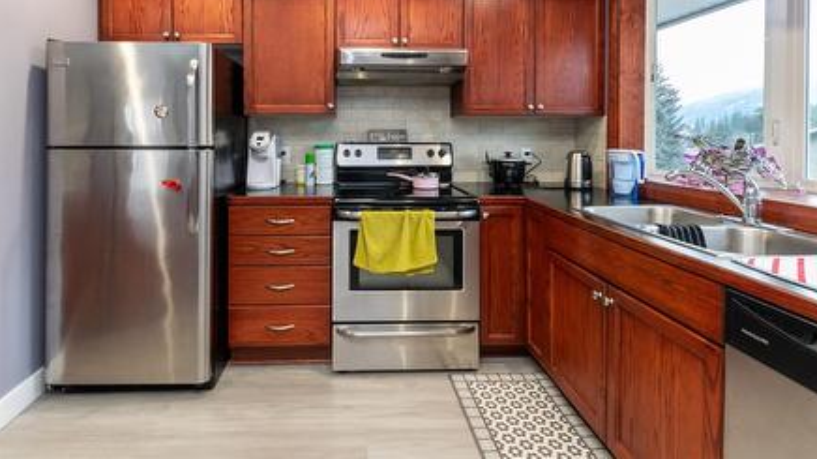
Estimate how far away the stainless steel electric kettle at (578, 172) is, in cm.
313.1
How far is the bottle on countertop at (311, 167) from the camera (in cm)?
328.7
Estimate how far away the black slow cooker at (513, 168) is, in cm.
315.2
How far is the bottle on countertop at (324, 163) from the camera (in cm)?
325.4
